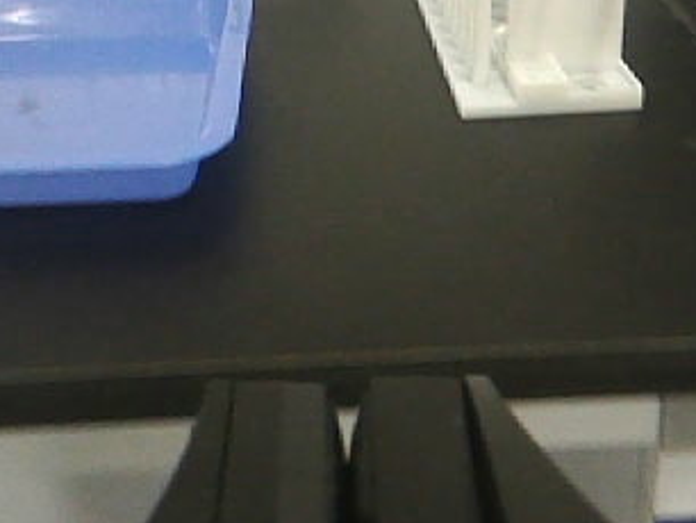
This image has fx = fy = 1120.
### Please tell me the depth of the spot at 139,403 as seen from the camera. [inches] Reply in plain English.
Somewhere near 16.5 in.

### Tell me: the spot at 214,396 or the spot at 44,430, which is nearer the camera? Reply in plain English.
The spot at 214,396, I think.

### Work out how far the spot at 390,128 is from the camera's viewpoint. [inches] Reply in plain English.
23.1 in from the camera.

### So which is further, the spot at 471,503 or the spot at 67,287? Reply in plain English.
The spot at 67,287, I'd say.

### What's the distance from my viewpoint to the spot at 176,349 in inches? Reply in plain English.
That's 16.8 in.

### What is the direct line distance between the spot at 214,396 and the spot at 139,403 in inches? Reply in plain English.
About 12.3 in, straight-line.

